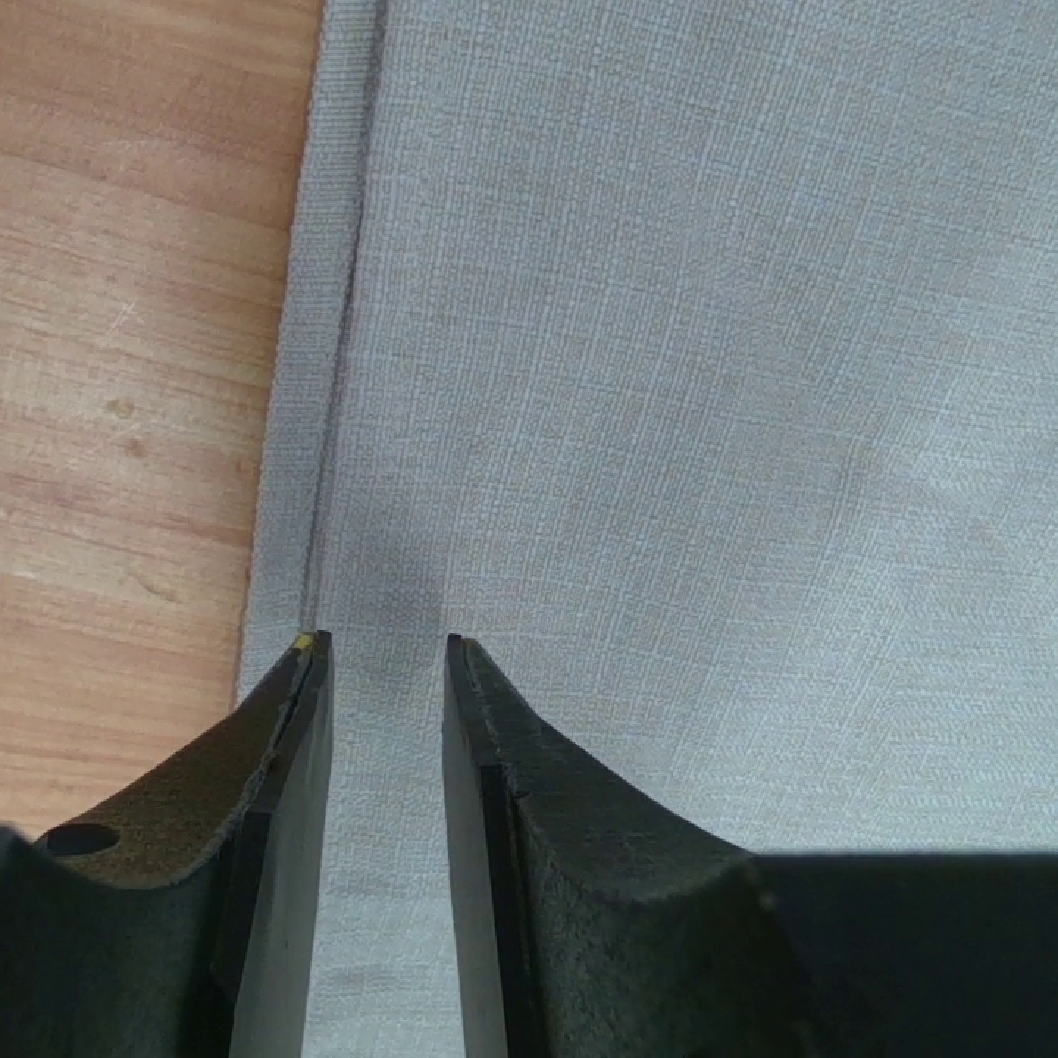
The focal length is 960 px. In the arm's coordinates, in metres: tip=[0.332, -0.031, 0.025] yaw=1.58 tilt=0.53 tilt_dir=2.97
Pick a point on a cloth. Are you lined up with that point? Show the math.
Cloth: pixel (794, 416)
Where the gripper would land: (379, 618)
Gap right in the image ~ 0.067 m
Gap up in the image ~ 0.034 m
Image right, in the arm's axes = (cos(yaw), sin(yaw)) = (cos(1.58), sin(1.58)) = (-0.009, 1.000)
Image up, in the arm's axes = (-sin(yaw), cos(yaw)) = (-1.000, -0.009)
Move = gap right * image right + gap up * image up = 0.067 * (-0.009, 1.000) + 0.034 * (-1.000, -0.009) = (-0.035, 0.067) m
New position = tip + move = (0.332, -0.031) + (-0.035, 0.067) = (0.297, 0.036) m
Distance to move = sqrt((-0.035)**2 + 0.067**2) = 0.076 m
Lined up (within 0.02 m)? 0.076 >= 0.02, so no
